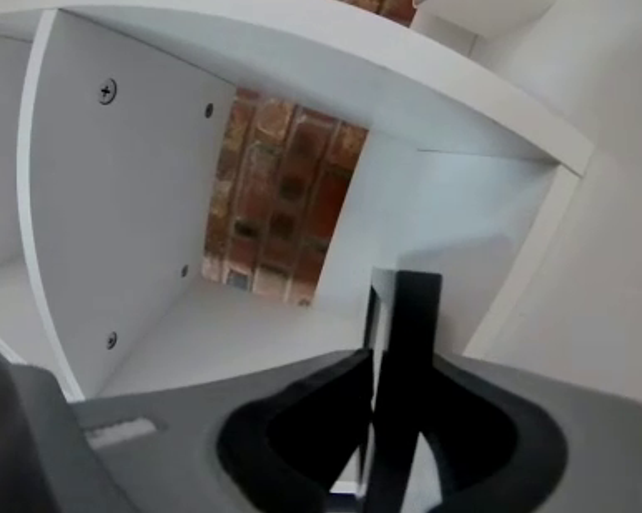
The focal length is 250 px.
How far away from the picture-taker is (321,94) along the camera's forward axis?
0.15 meters

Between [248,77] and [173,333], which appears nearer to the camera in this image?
[248,77]

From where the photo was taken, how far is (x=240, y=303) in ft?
1.15

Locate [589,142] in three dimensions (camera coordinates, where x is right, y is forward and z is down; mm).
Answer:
(104, 57, -45)

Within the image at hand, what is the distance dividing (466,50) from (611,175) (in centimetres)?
27.7

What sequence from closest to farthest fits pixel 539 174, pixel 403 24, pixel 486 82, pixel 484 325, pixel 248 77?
pixel 486 82, pixel 539 174, pixel 484 325, pixel 248 77, pixel 403 24

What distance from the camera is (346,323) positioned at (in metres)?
0.36

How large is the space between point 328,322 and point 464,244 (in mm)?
255

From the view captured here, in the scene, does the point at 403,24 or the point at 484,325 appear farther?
the point at 403,24

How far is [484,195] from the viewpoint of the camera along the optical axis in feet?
0.40

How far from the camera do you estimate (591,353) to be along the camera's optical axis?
0.169ft

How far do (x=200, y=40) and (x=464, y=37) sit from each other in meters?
0.30

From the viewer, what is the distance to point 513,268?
8.9 cm

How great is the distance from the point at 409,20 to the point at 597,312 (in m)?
0.43

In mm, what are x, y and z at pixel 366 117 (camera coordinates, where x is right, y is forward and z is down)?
(34, 187, -115)

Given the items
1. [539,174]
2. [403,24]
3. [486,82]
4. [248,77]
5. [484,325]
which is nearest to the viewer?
[486,82]

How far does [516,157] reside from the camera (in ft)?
0.30

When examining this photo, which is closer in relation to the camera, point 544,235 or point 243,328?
point 544,235

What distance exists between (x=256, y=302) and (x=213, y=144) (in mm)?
211

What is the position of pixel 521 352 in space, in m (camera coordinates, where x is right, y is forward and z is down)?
(0.083, 0.083, 0.044)

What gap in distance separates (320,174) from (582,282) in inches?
14.17

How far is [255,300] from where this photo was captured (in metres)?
0.36

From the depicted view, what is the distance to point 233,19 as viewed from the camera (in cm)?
5.9
